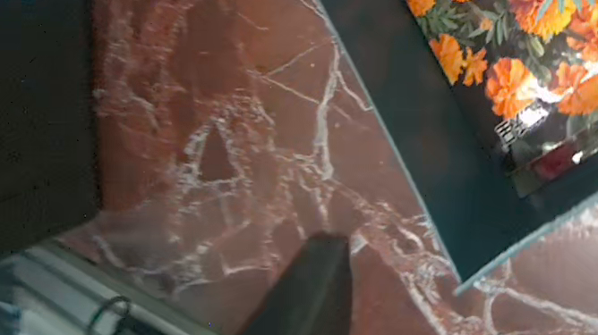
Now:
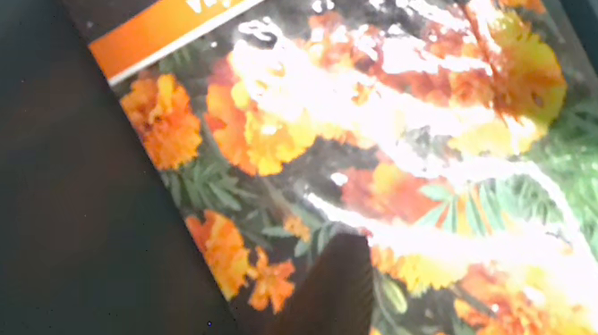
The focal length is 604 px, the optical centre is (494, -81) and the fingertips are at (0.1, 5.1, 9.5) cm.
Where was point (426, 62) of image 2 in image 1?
out of view
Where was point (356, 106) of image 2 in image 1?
out of view
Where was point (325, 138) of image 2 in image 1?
out of view
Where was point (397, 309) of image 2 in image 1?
[539, 54]
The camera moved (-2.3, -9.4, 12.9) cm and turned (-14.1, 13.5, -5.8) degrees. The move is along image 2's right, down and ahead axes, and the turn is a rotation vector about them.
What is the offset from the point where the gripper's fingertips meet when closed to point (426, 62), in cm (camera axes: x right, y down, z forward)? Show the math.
Match in image 1: out of view, so can't triangulate
Estimated depth: about 12.2 cm
Right of the camera: about -1.4 cm
Down from the camera: about 2.7 cm
From the fingertips = (right, down, depth) - fingertips = (-1.4, 2.7, 12.2) - (0.1, 5.1, 9.5) = (-1.5, -2.4, 2.7) cm
Between the fingers? no
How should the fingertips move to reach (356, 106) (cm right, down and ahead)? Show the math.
Match in image 1: out of view, so can't triangulate
Estimated depth: about 12.9 cm
Right of the camera: about -2.9 cm
Down from the camera: about 3.7 cm
From the fingertips = (right, down, depth) - fingertips = (-2.9, 3.7, 12.9) - (0.1, 5.1, 9.5) = (-3.0, -1.4, 3.4) cm
Between the fingers? no
